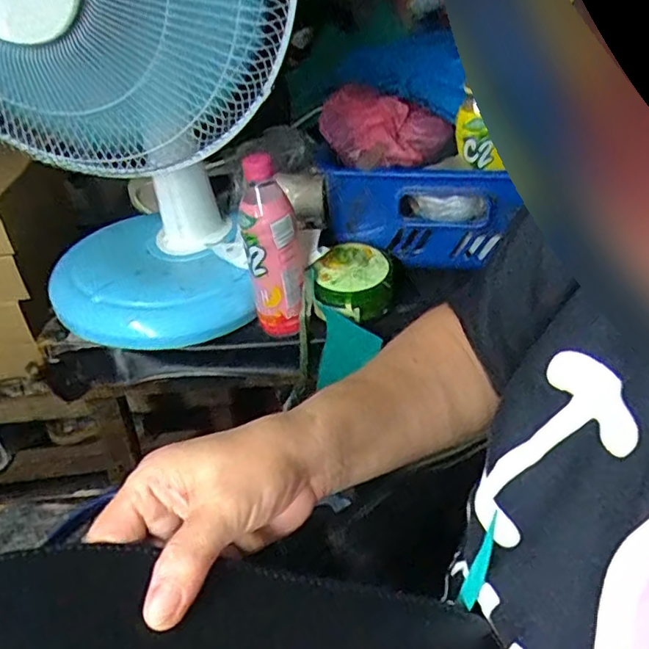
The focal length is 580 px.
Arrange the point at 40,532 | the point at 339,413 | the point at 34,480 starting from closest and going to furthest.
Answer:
the point at 339,413, the point at 40,532, the point at 34,480

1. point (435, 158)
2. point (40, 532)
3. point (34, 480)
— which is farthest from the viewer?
point (34, 480)

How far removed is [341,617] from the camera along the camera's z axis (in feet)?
0.849

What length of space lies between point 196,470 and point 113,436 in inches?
22.89

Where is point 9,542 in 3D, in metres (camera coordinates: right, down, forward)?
(-0.206, 0.142, 0.380)

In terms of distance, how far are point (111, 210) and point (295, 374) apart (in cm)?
44.8

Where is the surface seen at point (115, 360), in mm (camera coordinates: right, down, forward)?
(-247, 43, 688)

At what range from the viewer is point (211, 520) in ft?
0.824

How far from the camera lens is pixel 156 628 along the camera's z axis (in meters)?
0.231

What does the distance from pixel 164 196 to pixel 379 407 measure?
460 millimetres

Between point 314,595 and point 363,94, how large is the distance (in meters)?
0.632

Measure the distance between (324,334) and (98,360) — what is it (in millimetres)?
272

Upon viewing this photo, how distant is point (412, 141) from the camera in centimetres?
71.6

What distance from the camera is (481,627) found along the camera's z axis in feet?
0.908

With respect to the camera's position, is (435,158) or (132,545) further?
(435,158)

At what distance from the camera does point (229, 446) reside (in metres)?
0.279

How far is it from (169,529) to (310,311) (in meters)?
0.417

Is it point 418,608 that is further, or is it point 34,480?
point 34,480

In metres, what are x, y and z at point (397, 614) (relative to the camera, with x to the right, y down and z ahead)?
(0.034, 0.135, 0.271)

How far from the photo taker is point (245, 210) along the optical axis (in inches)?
23.50

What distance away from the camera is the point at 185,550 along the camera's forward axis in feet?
0.796

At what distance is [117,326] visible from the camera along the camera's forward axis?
0.663 metres

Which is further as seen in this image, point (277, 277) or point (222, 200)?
point (222, 200)
